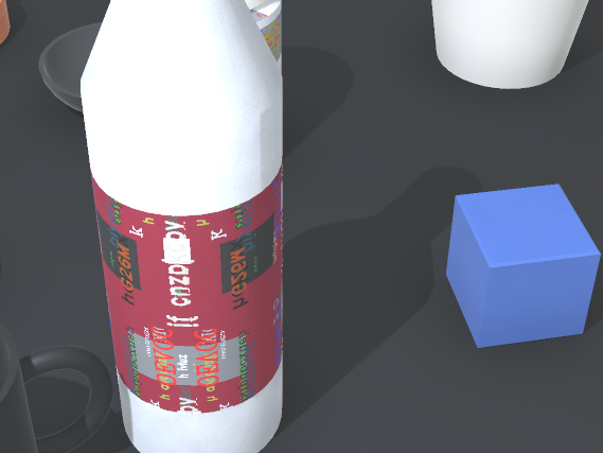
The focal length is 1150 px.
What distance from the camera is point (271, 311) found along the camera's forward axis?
19.30 inches

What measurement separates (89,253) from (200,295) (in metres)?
0.20

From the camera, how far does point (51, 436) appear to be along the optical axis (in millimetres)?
509

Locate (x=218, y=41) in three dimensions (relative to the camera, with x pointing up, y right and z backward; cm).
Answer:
(6.5, -2.9, -40.4)

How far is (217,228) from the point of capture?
0.44 m

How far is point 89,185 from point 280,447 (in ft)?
0.76

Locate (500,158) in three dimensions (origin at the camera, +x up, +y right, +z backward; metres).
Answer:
(0.042, 0.125, -0.716)

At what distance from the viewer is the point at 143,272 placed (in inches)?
17.84

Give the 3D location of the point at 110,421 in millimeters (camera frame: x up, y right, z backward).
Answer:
(-92, -90, -549)

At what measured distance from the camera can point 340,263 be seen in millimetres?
638

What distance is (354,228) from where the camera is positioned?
0.66 meters

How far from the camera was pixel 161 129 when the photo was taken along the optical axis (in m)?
0.41

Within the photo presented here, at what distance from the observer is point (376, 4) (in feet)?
2.84

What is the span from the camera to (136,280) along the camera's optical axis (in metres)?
0.46
